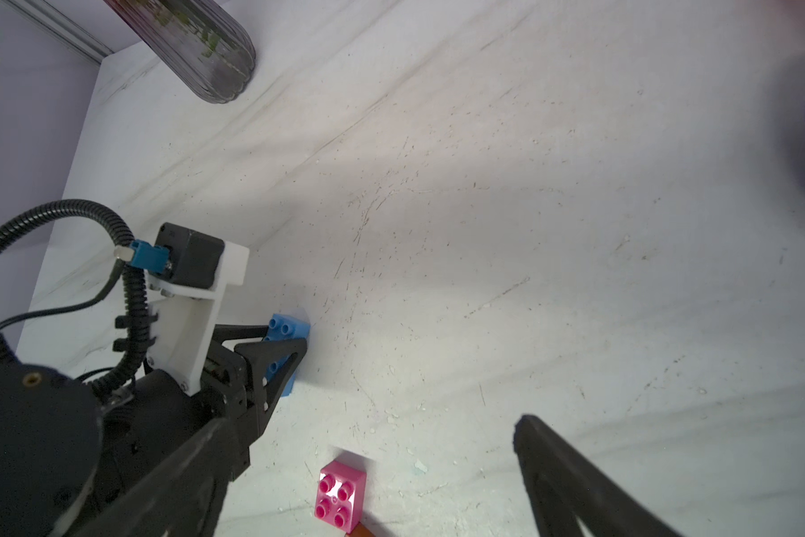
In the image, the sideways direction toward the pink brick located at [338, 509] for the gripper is left.
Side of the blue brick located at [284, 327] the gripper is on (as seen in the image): right
